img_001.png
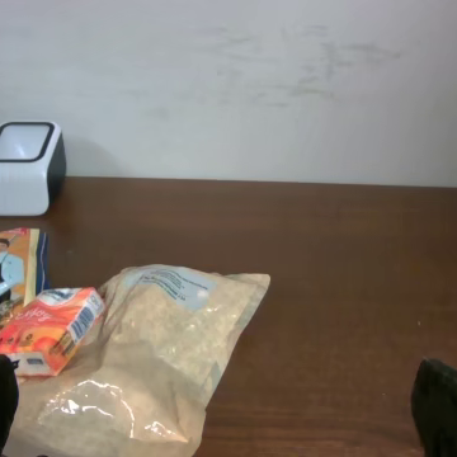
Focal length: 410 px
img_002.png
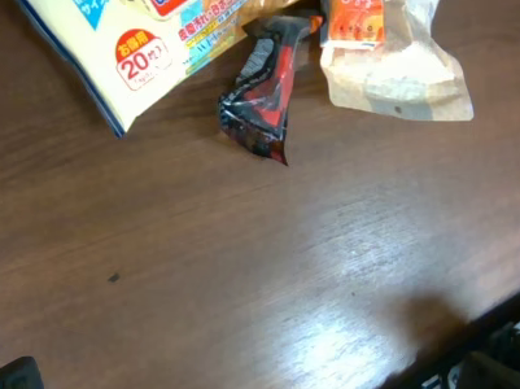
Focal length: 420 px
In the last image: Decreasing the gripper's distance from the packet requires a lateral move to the right.
